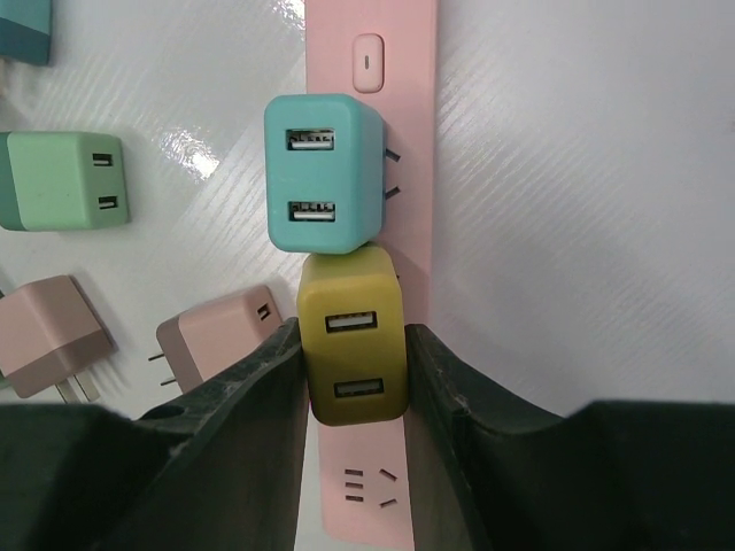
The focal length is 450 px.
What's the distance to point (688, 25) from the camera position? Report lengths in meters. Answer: I'd say 0.154 m.
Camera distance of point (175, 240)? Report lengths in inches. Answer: About 8.1 in.
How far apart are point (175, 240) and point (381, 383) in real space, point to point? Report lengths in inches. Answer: ~5.3 in
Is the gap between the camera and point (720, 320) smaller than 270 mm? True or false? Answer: true
